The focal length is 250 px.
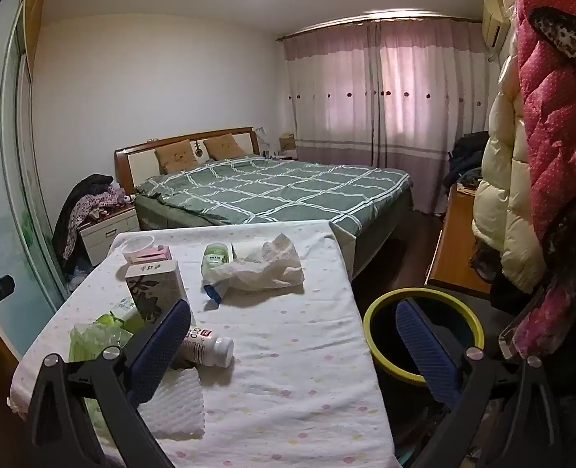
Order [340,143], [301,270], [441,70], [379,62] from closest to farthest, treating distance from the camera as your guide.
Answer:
[301,270], [441,70], [379,62], [340,143]

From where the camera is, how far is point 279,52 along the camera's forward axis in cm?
324.3

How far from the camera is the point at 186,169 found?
232.0 cm

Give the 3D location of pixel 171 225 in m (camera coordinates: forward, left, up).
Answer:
(1.563, 0.794, 0.058)

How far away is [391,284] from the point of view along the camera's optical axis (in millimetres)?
1689

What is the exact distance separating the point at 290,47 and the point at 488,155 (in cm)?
390.9

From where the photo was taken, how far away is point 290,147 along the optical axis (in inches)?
146.70

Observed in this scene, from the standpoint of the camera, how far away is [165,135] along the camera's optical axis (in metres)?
2.398

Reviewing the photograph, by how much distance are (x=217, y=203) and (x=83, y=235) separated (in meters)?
1.300

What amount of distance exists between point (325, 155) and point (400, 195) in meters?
1.819

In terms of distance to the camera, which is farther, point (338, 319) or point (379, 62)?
point (379, 62)

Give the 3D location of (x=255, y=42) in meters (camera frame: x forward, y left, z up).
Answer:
(2.883, 0.504, 2.859)

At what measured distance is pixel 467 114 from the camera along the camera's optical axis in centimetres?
210.0

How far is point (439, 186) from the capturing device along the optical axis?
250.2cm

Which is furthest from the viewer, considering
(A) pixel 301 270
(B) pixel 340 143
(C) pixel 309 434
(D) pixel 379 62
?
(B) pixel 340 143

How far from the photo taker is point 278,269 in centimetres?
43.1

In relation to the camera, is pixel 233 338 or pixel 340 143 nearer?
pixel 233 338

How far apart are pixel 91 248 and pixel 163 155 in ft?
3.965

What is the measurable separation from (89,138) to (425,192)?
12.307 feet

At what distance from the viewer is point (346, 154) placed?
3.219 m

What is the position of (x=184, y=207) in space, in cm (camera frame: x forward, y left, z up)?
(155.1, 68.7, 17.2)

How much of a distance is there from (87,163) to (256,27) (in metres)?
2.965
